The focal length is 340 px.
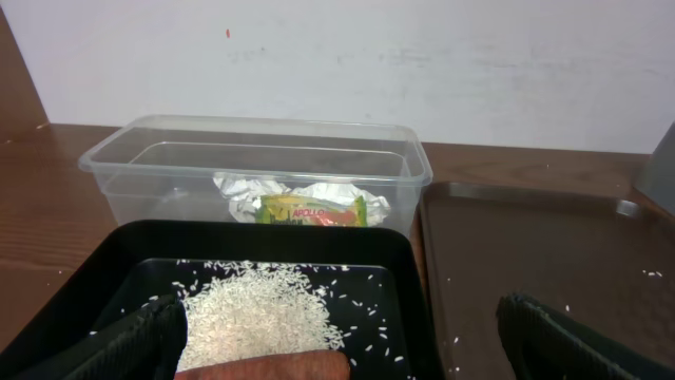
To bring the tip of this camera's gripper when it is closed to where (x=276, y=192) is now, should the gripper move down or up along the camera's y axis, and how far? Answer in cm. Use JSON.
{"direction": "up", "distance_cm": 3.2}

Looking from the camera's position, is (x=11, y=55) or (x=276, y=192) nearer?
(x=276, y=192)

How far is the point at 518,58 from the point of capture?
0.543 m

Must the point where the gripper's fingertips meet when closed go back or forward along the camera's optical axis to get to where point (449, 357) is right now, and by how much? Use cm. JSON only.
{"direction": "forward", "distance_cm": 16.5}

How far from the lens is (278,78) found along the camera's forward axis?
0.571 meters

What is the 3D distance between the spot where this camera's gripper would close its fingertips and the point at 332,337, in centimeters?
19.3

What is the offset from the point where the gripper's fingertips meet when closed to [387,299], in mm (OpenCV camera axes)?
(43, 64, 211)

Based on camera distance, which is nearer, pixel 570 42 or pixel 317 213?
pixel 317 213

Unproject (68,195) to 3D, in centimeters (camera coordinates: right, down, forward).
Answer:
(-34.5, 0.7, 42.8)

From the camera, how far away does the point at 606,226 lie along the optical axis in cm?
41.8

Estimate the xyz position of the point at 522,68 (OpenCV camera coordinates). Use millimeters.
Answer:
(294, -198, 551)

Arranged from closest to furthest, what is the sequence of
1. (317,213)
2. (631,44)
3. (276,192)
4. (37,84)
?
(276,192) → (317,213) → (631,44) → (37,84)

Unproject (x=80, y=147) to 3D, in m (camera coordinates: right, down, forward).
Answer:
(-0.419, -0.070, 0.546)

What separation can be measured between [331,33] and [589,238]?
44.9 cm

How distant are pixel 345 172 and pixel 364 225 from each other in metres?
0.114

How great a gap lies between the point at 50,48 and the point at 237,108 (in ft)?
1.028

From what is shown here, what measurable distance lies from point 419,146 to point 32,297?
0.381 m

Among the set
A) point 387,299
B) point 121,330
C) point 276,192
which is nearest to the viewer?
point 121,330

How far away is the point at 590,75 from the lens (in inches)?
21.73

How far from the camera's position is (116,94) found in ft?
1.945

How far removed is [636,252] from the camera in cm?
37.6

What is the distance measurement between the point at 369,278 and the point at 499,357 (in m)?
0.124

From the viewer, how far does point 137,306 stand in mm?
287

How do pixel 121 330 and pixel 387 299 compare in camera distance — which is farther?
pixel 387 299

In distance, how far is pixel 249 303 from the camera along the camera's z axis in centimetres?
29.4

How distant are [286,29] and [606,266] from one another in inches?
20.60

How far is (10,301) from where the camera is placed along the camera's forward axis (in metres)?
0.289
